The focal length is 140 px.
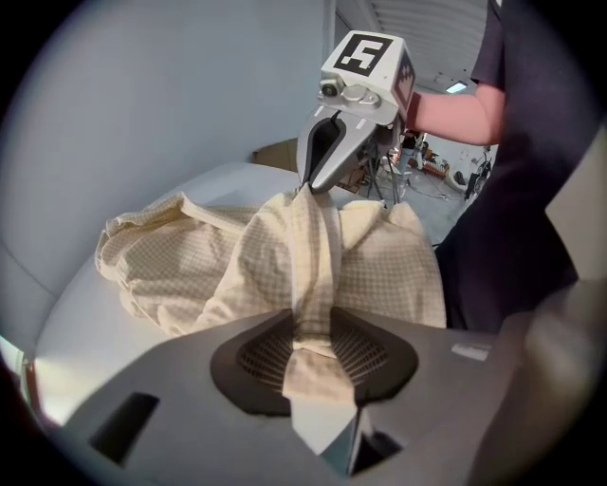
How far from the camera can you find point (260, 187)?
11.43 inches

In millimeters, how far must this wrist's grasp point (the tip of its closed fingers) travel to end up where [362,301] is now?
50

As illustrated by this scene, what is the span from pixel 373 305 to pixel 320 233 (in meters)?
0.087

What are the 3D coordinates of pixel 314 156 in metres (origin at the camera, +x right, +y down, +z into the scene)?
(0.009, -0.109, 0.167)

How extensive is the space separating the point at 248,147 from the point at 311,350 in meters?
0.857

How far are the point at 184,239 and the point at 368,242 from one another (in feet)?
0.876

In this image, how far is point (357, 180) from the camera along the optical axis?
1.908 m

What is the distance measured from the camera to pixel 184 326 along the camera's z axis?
11.1 cm

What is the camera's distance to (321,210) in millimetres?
154

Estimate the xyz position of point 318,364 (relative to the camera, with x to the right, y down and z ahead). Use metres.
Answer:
(0.009, 0.100, 0.096)

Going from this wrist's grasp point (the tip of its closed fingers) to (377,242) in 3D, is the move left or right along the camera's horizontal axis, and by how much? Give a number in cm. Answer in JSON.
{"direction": "right", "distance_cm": 8.1}

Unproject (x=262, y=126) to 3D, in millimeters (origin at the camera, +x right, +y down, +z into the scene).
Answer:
(-250, -635, 649)

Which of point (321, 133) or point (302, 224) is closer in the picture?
point (302, 224)

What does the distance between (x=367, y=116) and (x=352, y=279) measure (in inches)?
6.91

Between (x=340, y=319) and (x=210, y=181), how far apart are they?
444 millimetres

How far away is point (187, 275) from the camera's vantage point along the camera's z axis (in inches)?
5.63

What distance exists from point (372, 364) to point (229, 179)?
0.433m

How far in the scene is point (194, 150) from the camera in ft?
1.413

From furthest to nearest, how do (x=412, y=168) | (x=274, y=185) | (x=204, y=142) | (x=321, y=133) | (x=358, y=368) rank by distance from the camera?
(x=412, y=168)
(x=204, y=142)
(x=274, y=185)
(x=321, y=133)
(x=358, y=368)

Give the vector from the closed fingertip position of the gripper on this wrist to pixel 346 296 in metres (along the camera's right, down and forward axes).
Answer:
(0.030, 0.000, 0.023)

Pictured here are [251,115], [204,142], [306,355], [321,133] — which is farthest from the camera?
[251,115]

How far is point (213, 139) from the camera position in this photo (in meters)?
0.476

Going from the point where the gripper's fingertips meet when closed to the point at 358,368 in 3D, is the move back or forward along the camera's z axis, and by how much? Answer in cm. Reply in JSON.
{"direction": "back", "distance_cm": 3.6}

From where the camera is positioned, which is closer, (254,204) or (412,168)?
(254,204)

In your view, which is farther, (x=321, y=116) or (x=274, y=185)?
(x=274, y=185)

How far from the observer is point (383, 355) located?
55 millimetres

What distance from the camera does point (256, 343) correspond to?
66mm
